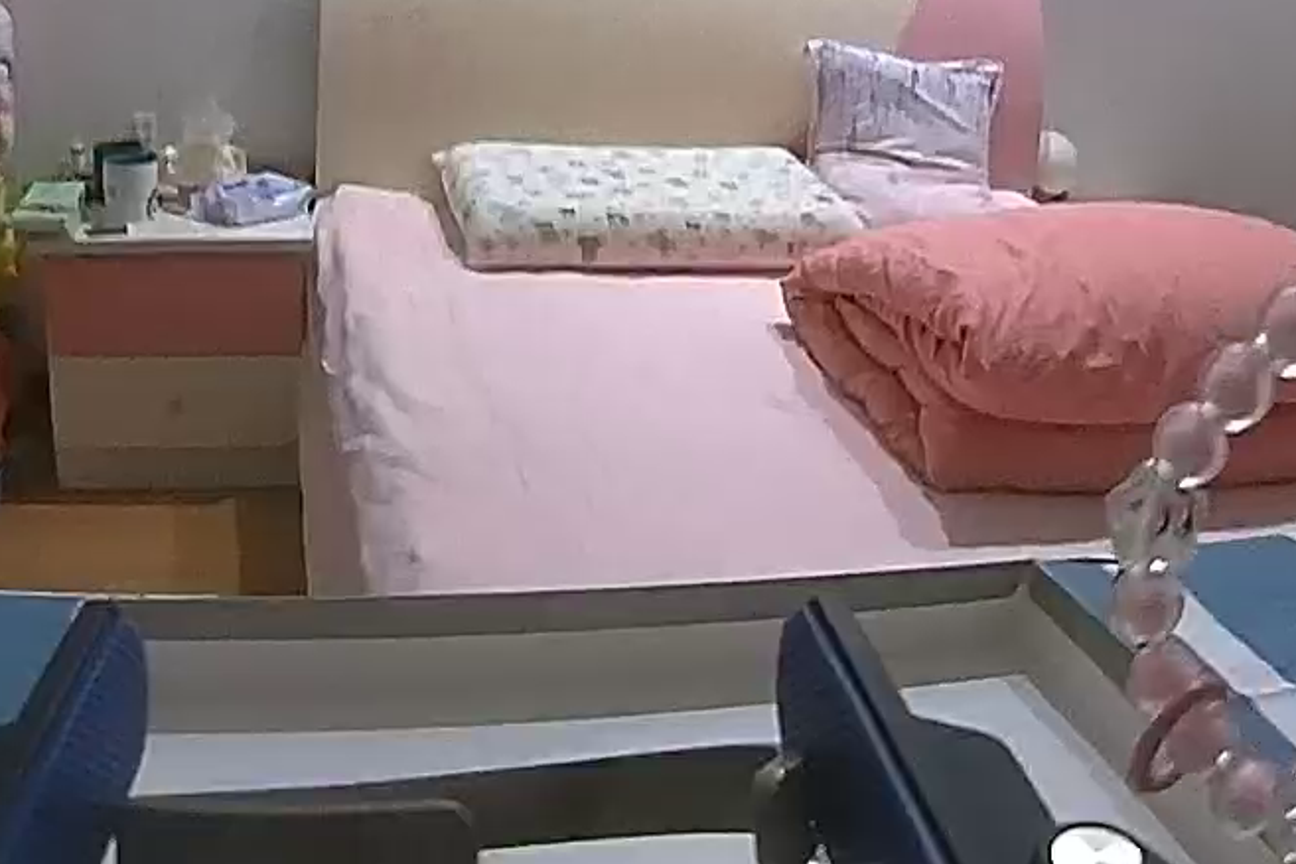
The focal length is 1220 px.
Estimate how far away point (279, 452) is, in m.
2.033
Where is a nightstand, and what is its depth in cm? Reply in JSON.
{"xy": [170, 324], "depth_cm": 194.2}
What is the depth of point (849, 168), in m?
2.138
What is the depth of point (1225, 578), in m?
0.450
